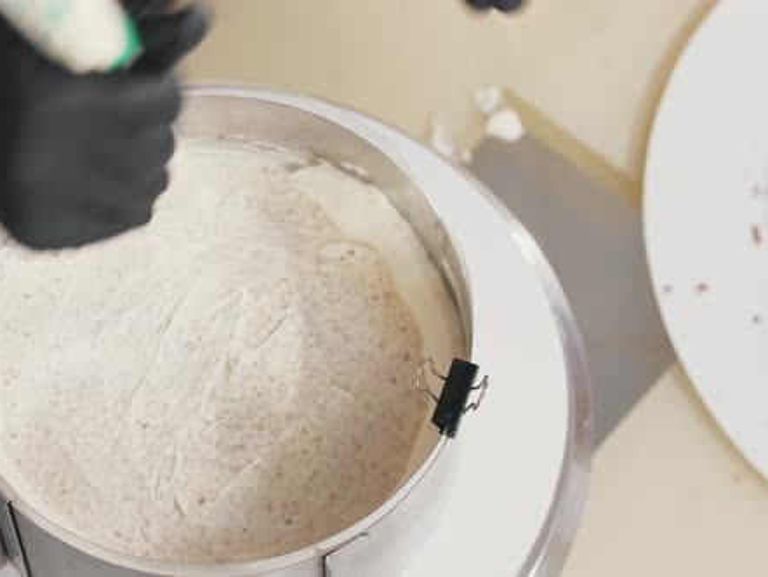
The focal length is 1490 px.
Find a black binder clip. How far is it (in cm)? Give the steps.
Location: (452, 393)
Edges: (450, 437), (452, 360)
Apparent size = √((452 - 450)² + (437 - 360)²) = 77 px
Actual size ≈ 2.8 cm
Distance = focal length × actual size / apparent size = 1490 × 2.8 / 77 = 54.2 cm
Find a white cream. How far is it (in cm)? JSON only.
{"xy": [212, 362], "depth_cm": 62.7}
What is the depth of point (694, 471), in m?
0.663
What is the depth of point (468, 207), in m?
0.674
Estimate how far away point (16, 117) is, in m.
0.477
